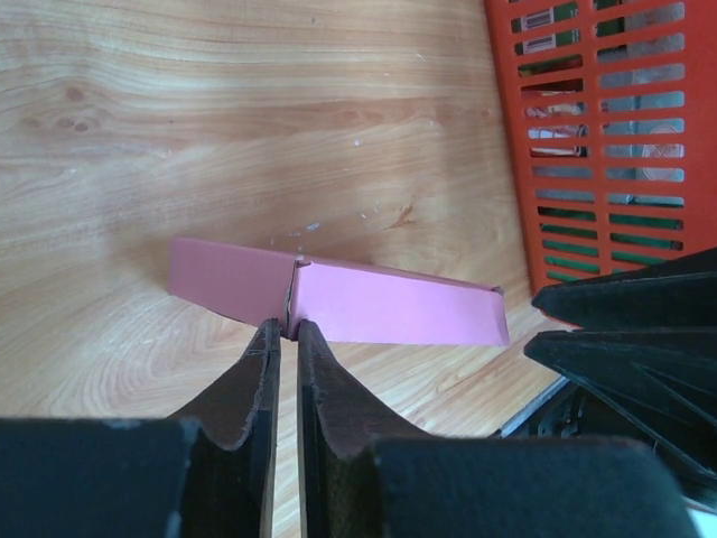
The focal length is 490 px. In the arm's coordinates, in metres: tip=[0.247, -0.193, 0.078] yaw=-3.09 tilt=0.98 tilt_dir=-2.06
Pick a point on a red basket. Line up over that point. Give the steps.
Red basket: pixel (627, 75)
Spot straight below the gripper: (244, 317)
Gap right in the image ≈ 0.238 m
Gap up in the image ≈ 0.121 m
Image right, in the arm's axes = (cos(yaw), sin(yaw)) = (cos(-3.09), sin(-3.09)) = (-0.999, -0.052)
Image up, in the arm's axes = (-sin(yaw), cos(yaw)) = (0.052, -0.999)
Move = gap right × image right + gap up × image up = 0.238 × (-0.999, -0.052) + 0.121 × (0.052, -0.999) = (-0.231, -0.133) m
Goal = tip + move = (0.247, -0.193) + (-0.231, -0.133) = (0.016, -0.326) m
Distance to move = √((-0.231)² + (-0.133)²) = 0.267 m
Lined up before moving (within 0.02 m)? 0.267 ≥ 0.02, so no
